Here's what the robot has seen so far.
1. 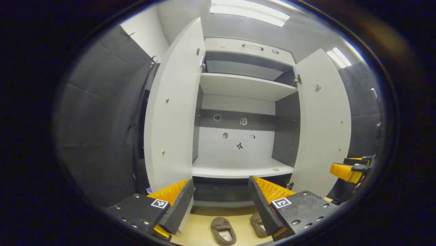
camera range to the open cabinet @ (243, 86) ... 20 inches
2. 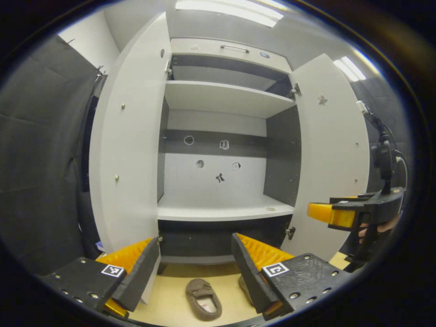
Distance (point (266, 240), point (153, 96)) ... 27 inches
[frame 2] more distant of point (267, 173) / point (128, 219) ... Point (267, 173)
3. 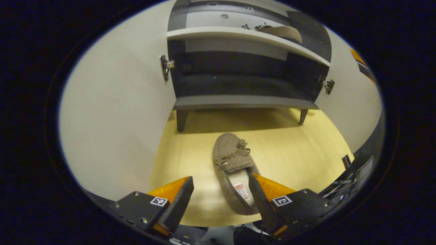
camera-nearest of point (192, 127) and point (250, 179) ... Point (250, 179)
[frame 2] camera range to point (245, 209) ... 18 inches
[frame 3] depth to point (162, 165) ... 9 inches
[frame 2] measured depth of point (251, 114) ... 25 inches
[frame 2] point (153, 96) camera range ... 10 inches
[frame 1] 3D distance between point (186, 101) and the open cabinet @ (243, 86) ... 13 inches
